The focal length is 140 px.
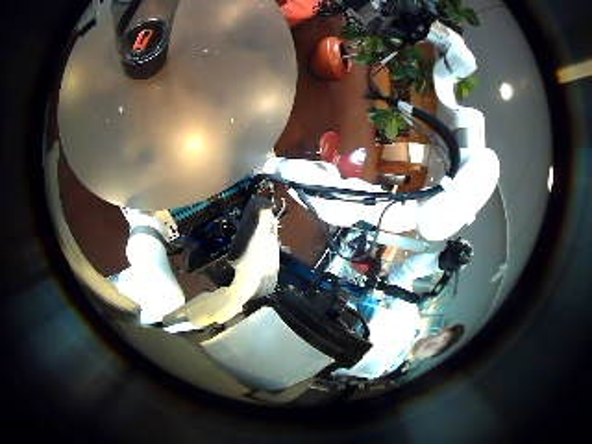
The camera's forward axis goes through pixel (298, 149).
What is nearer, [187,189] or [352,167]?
[187,189]

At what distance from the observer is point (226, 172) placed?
0.380 meters

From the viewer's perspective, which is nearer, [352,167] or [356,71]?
[352,167]

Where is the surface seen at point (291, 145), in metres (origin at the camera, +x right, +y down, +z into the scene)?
(-0.083, -0.061, 1.698)

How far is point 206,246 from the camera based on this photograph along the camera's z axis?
381 mm

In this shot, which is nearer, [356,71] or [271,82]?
[271,82]

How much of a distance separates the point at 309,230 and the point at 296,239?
349mm

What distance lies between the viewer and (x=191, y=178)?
0.988 ft

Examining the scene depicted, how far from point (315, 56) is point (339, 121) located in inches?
55.18

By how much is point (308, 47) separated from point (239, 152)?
2105 millimetres

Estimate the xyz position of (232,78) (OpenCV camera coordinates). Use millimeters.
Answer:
(-197, -214, 365)

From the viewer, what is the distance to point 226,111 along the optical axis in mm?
365

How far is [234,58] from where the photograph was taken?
358mm

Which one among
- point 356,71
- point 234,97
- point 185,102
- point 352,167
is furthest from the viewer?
point 356,71

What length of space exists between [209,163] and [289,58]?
0.519 m

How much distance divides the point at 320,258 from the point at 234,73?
3657 millimetres

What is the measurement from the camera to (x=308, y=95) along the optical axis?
1878 mm

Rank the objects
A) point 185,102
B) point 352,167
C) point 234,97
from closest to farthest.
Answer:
1. point 185,102
2. point 234,97
3. point 352,167

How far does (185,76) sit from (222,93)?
114 millimetres

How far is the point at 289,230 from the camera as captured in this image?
1812mm

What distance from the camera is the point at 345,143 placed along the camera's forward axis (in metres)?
3.031

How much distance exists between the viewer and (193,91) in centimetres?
28.6

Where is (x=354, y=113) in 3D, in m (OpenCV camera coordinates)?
(1.452, -0.945, 3.414)
